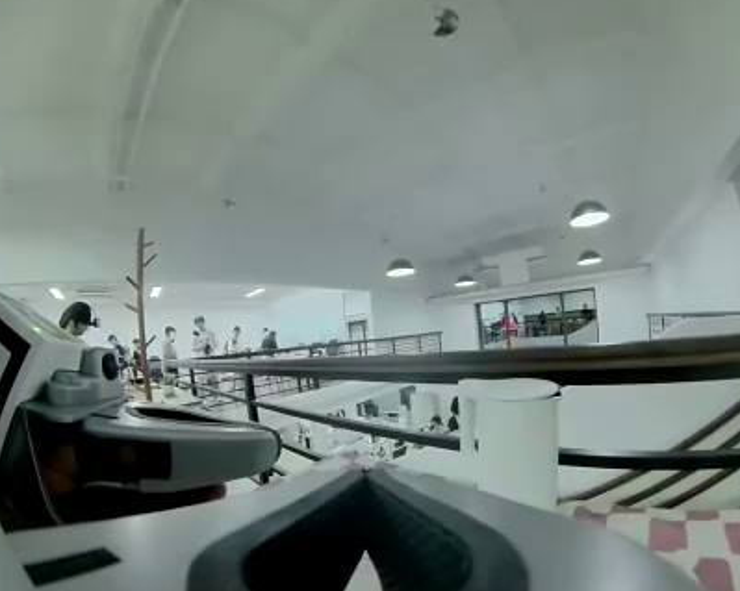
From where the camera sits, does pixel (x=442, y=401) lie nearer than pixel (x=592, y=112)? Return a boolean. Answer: false
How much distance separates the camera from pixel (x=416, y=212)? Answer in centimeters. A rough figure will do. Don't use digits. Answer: five hundred ten centimetres
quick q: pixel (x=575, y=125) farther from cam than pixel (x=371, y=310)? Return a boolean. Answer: false
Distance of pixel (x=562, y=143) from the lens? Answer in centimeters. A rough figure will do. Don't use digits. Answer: three hundred twenty centimetres
